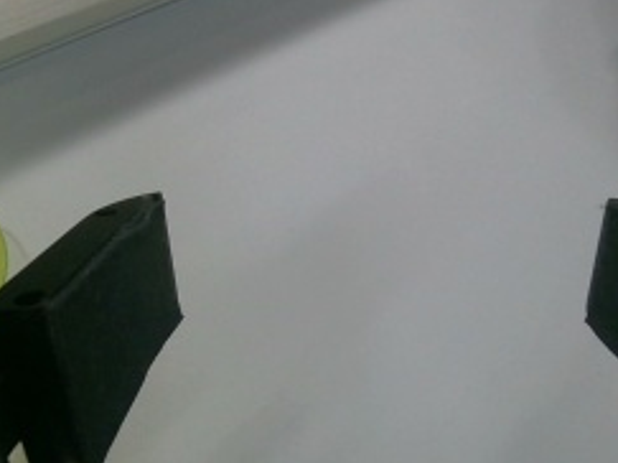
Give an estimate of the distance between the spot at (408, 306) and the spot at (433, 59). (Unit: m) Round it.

Roughly 0.13 m.

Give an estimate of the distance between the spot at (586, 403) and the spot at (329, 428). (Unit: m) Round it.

Roughly 0.10 m.

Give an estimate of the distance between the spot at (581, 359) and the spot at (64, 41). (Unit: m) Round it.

Roughly 0.24 m.

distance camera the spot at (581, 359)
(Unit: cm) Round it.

The camera is 20 cm from the spot at (581, 359).

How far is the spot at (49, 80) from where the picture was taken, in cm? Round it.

Somewhere near 23 cm.

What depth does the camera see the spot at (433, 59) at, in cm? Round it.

I'd say 27 cm.

